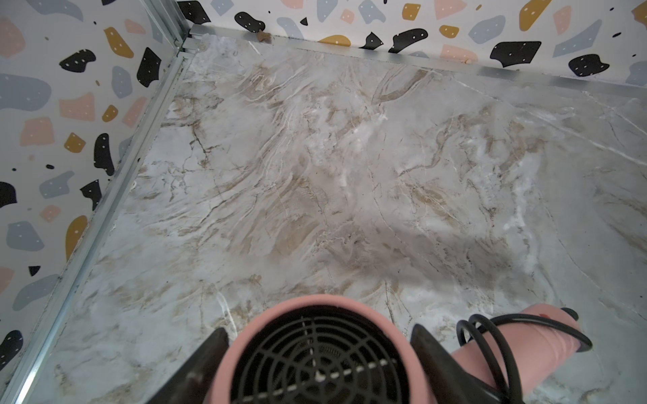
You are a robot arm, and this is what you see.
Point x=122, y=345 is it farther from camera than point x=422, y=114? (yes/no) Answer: no
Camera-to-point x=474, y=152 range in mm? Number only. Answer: 284
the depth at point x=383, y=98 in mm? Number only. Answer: 312
